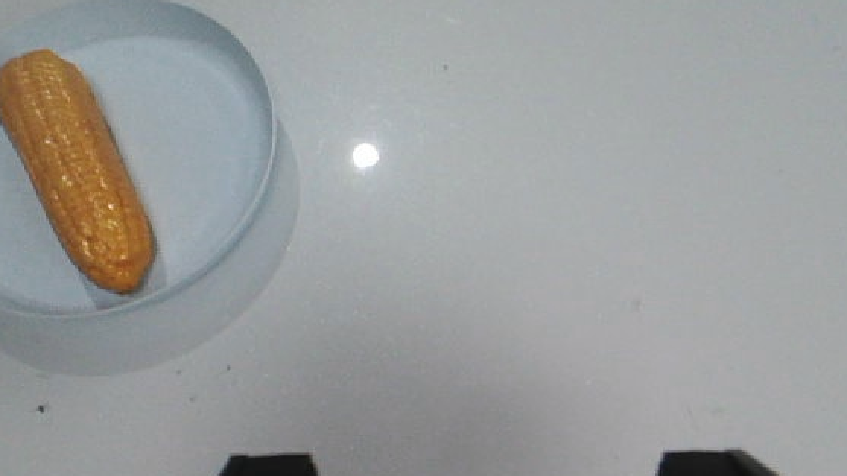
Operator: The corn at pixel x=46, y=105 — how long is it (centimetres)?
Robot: 13cm.
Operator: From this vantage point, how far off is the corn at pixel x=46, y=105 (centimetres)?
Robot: 36cm.
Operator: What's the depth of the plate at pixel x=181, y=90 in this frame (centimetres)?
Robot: 41cm.
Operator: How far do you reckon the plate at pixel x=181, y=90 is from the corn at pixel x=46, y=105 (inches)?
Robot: 3in.
